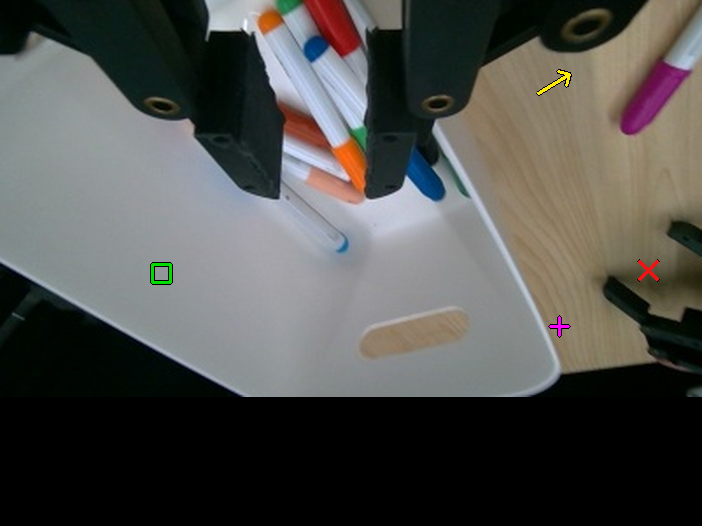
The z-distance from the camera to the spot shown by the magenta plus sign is 42 centimetres.
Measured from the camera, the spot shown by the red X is 35 centimetres away.
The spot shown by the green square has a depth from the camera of 22 centimetres.
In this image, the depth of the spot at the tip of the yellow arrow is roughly 23 centimetres.
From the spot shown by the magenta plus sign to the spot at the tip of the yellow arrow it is 31 centimetres.
